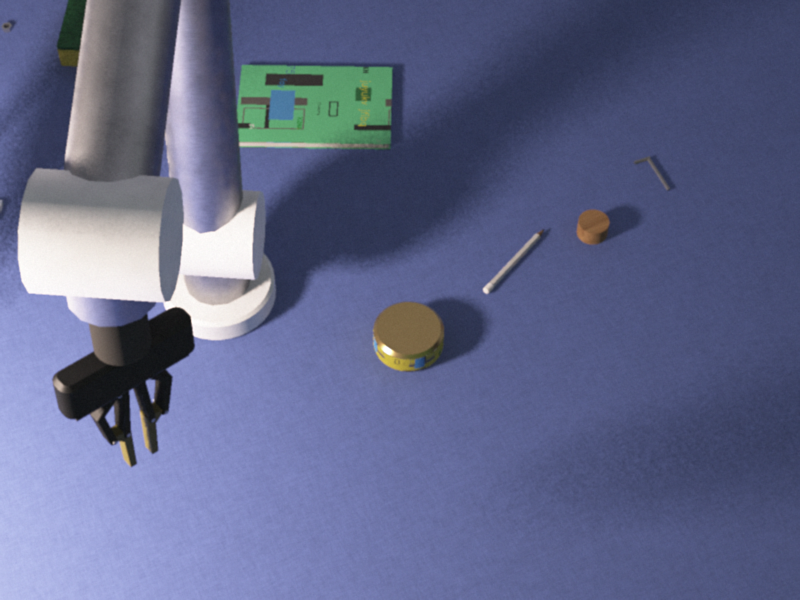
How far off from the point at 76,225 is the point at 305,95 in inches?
36.12

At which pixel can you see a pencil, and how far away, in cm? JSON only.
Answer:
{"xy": [512, 262], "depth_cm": 198.5}

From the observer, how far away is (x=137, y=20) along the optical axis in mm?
1329

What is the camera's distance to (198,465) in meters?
1.819

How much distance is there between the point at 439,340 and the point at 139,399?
492 millimetres

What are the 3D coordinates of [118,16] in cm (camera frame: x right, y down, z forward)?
(-23.7, -23.8, 132.7)

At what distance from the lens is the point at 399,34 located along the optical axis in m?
2.234

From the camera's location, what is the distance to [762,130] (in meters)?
2.129

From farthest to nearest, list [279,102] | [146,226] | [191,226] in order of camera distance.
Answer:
1. [279,102]
2. [191,226]
3. [146,226]

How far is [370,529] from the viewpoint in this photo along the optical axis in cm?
177.2

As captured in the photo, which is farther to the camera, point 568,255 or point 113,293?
point 568,255

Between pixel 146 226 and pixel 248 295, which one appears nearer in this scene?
pixel 146 226

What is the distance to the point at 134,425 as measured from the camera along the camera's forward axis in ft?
6.072

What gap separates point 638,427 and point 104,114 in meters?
0.816

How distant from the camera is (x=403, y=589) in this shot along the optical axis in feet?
5.671

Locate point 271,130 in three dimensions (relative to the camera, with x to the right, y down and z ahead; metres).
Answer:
(-0.172, -0.227, 2.111)

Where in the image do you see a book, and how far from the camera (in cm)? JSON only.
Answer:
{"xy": [315, 107], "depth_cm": 213.6}

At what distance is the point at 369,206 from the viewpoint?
6.720ft

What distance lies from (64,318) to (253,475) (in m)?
0.329
